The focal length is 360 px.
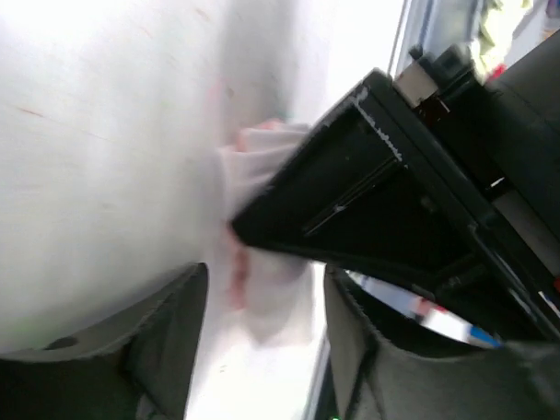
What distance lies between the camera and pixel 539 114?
8.5 cm

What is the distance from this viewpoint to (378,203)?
11.1cm

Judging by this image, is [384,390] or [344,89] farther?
[344,89]

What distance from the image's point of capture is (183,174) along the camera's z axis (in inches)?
5.23

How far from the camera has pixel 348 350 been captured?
98mm

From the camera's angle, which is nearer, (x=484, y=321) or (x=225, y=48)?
(x=484, y=321)

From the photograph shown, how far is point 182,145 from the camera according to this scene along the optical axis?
5.10 inches

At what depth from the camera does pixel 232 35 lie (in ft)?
0.46

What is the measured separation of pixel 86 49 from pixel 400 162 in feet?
0.29

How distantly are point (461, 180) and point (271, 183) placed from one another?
63mm

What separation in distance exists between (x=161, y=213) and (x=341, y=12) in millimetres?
165

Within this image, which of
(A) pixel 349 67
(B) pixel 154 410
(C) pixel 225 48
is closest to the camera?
(B) pixel 154 410

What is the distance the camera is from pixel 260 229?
0.460 feet

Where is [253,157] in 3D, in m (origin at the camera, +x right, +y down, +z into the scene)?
(-0.012, -0.023, 0.158)

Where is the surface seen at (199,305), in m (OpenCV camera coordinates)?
(-0.030, 0.035, 0.133)

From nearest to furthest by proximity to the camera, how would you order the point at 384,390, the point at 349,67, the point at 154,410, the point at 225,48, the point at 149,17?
the point at 384,390
the point at 154,410
the point at 149,17
the point at 225,48
the point at 349,67

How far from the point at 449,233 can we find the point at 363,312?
0.04 m

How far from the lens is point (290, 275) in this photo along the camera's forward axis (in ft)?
0.54

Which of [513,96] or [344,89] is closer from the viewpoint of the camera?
[513,96]

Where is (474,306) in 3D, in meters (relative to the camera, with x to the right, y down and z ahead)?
(0.058, 0.029, 0.105)

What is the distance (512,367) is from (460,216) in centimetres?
6.5

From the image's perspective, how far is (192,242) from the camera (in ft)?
0.48
